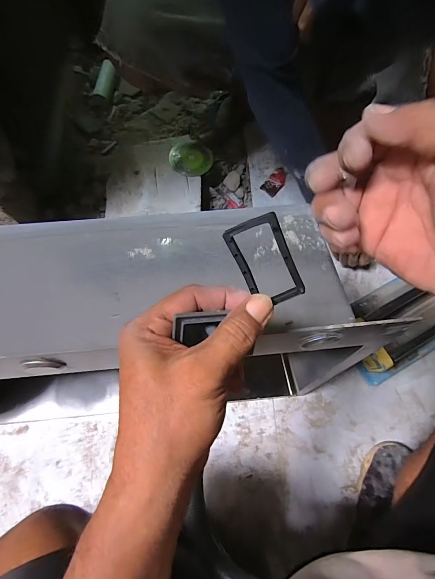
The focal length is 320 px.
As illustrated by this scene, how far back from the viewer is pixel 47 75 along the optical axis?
875 mm

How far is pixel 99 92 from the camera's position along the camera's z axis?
35.78 inches

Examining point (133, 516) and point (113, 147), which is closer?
point (133, 516)

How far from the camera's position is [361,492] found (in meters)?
0.61

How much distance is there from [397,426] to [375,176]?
0.63 m

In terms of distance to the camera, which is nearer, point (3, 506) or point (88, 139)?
point (3, 506)

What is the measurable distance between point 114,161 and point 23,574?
2.565ft

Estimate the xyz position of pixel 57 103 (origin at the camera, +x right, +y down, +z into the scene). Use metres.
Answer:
(-0.445, -0.518, 0.900)

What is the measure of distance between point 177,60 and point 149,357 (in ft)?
1.74

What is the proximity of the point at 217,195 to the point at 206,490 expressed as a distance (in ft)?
2.18

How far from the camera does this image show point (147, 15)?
464mm

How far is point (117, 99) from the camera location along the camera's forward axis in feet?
3.06

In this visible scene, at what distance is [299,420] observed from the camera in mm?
668

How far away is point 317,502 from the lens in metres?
0.62

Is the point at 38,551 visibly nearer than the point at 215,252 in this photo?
Yes

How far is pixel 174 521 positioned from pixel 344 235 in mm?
202

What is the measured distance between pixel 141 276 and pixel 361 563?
0.37 metres

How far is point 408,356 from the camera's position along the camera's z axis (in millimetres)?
685

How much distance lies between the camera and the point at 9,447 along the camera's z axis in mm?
641

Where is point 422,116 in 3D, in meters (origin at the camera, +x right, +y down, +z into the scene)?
(0.109, -0.091, 0.171)

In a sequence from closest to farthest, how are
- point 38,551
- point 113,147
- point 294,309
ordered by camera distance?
point 38,551 < point 294,309 < point 113,147

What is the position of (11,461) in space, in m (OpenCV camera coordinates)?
(-0.404, 0.337, 0.633)

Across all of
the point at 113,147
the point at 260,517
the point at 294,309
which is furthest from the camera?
the point at 113,147
